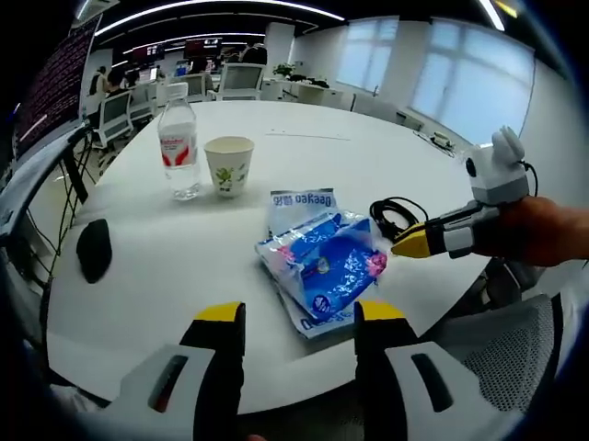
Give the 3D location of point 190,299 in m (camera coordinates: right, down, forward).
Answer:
(-0.112, 0.083, 0.165)

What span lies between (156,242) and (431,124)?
2.954 m

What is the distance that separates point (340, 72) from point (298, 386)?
4.860 m

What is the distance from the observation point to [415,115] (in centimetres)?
215.1

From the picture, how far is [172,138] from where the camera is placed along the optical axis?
0.194 metres

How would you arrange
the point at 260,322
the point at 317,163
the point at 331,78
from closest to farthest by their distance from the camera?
the point at 260,322, the point at 317,163, the point at 331,78

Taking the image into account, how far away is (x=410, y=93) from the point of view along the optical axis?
2.101 meters

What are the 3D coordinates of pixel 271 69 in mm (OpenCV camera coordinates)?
(-563, -2984, 3016)

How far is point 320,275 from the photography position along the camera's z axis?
186 mm

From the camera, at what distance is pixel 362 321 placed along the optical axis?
8.6 centimetres

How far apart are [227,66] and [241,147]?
1802 mm

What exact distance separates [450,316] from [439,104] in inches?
111.23

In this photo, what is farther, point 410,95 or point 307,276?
point 410,95

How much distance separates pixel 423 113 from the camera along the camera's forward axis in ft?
6.657

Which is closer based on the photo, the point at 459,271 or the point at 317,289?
the point at 317,289

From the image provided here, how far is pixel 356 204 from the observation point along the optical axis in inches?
13.36

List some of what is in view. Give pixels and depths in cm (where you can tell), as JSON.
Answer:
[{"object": "paper cup", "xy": [228, 164], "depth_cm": 24.6}, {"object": "round white table", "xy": [304, 138], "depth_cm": 54.8}, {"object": "blue plastic bag", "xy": [324, 262], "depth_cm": 19.4}, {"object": "coiled black cable", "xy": [396, 217]}, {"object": "black mouse", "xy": [93, 250]}, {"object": "clear bottle", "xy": [179, 140]}]

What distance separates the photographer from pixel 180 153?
0.213 m
